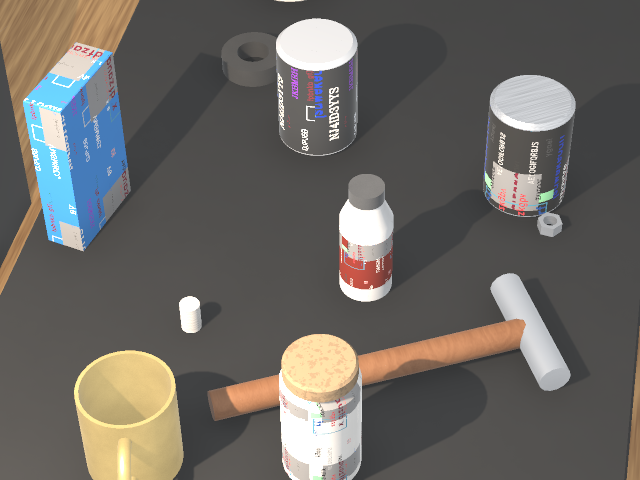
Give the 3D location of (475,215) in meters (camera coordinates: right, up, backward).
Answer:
(0.140, 0.022, -1.443)

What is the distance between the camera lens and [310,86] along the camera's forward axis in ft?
4.72

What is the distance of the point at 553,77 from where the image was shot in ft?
5.18

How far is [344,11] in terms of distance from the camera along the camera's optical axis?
1.66 m

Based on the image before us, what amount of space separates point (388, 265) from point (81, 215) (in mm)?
271

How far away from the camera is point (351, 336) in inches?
52.84

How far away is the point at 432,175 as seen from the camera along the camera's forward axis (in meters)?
1.48

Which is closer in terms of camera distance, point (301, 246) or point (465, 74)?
point (301, 246)

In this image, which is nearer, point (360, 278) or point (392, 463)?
point (392, 463)

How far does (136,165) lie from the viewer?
4.911 ft

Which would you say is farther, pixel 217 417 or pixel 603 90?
pixel 603 90

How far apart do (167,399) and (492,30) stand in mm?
597

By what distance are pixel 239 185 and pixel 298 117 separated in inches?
3.26

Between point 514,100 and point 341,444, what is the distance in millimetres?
368

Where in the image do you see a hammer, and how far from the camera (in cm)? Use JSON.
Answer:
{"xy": [432, 354], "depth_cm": 129.7}

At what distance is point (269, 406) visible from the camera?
1.28 metres

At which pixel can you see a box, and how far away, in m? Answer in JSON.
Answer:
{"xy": [78, 145], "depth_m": 1.350}

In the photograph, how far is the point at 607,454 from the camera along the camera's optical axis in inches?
49.27

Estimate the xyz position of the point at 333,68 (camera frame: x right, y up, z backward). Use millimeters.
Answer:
(12, 153, -1428)
